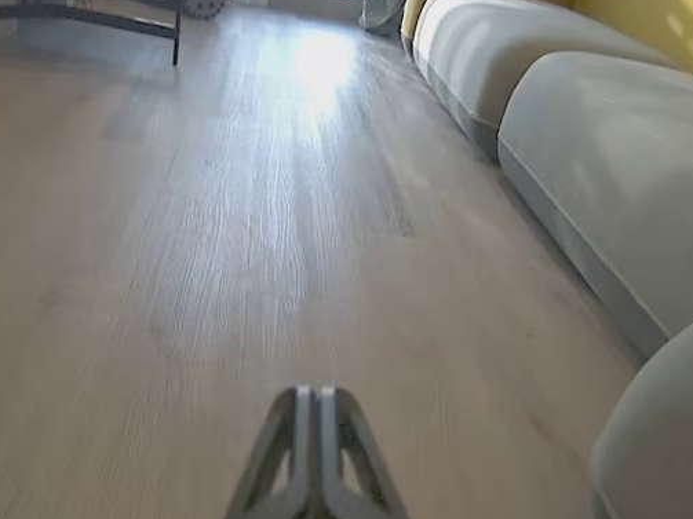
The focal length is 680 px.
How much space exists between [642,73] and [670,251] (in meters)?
0.62

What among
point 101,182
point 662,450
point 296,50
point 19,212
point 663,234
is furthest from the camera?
point 296,50

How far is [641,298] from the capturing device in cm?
107.5

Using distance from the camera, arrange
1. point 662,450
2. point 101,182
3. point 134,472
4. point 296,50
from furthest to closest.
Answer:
1. point 296,50
2. point 101,182
3. point 134,472
4. point 662,450

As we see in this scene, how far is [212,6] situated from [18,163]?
6.480ft

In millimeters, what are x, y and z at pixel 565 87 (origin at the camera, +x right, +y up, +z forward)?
(465, 365, 1487)

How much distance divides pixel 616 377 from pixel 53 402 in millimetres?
824

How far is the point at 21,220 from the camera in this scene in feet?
3.83

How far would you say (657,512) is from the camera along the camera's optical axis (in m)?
0.57

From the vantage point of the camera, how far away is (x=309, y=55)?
2.75 meters

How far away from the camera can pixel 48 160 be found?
1.41m

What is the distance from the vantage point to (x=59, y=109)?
169.0cm

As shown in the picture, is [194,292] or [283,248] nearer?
[194,292]

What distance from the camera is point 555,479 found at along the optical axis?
0.83 metres

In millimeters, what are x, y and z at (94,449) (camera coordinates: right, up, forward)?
(-284, -214, 738)

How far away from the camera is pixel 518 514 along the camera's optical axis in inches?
30.18

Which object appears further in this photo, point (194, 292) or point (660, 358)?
point (194, 292)

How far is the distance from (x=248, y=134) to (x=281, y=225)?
517mm

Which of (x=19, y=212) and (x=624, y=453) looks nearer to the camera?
(x=624, y=453)

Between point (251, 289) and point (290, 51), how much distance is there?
6.026ft

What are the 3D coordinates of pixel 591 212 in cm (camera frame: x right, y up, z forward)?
(44.2, 8.3, 124.3)

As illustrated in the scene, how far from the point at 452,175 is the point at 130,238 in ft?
2.96

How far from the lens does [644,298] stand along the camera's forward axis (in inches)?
42.05
